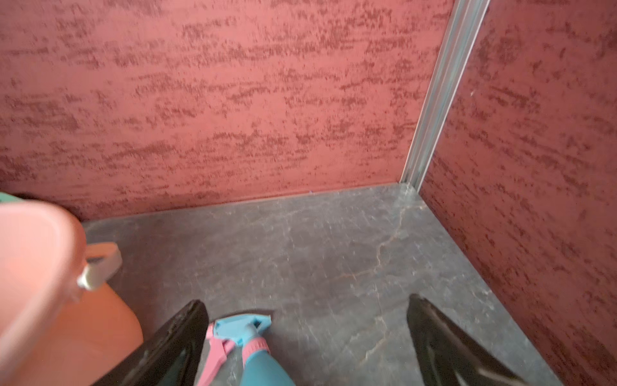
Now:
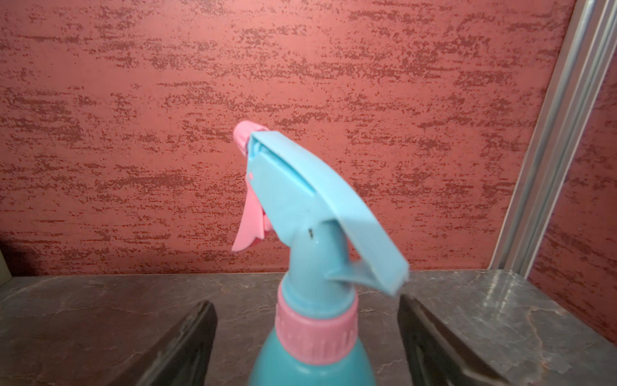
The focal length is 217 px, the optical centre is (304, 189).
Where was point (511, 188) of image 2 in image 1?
[414, 126]
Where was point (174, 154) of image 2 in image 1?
[155, 130]
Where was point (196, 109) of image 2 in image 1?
[162, 95]
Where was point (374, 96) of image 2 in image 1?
[302, 69]
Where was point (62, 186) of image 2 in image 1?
[77, 162]
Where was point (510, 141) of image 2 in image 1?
[412, 91]
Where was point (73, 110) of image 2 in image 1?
[65, 106]
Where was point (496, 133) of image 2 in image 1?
[401, 86]
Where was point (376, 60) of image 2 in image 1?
[298, 39]
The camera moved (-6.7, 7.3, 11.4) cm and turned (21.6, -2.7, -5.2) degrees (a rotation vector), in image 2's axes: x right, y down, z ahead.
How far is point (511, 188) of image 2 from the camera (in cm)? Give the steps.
Same point in image 1: (414, 126)
Lens distortion: small
Without the rotation = (414, 126) rotated by (-21.6, 2.7, 5.2) degrees = (425, 220)
Shift in x = 425 - 511 = -86 px
Pixels from centre = 425 - 304 = 121 px
Depth = (focal length × move right - pixels from centre × move ahead) / shift = (217 × (-6.7) - 121 × 11.4) / (-86) = (-1453.9 - 1379.4) / (-86) = -2833.3 / (-86) = 32.9 cm
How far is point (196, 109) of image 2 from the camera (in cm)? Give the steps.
Same point in image 1: (162, 95)
Lens distortion: small, but non-square pixels can throw off triangulation
Estimated depth ≈ 26.8 cm
